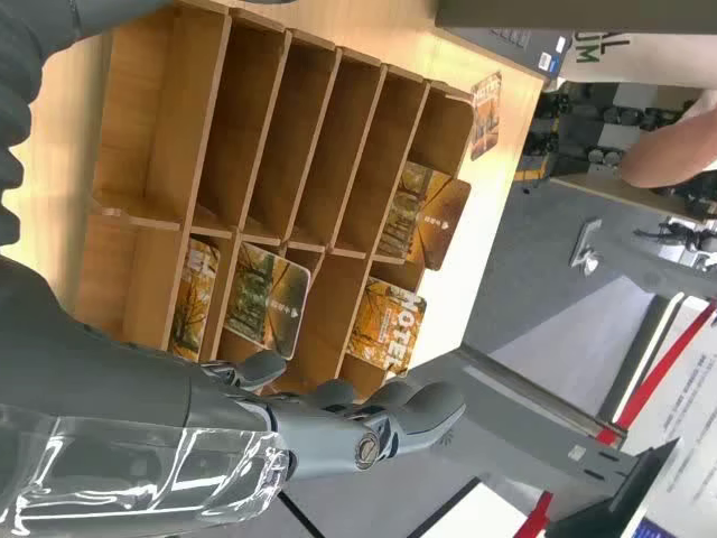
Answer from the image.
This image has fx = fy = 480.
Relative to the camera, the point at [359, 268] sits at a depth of 298 mm.
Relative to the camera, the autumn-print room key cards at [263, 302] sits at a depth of 275 mm.
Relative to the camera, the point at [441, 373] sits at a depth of 1662 mm.
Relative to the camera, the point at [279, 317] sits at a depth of 271 mm.
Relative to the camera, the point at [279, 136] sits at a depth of 279 mm.
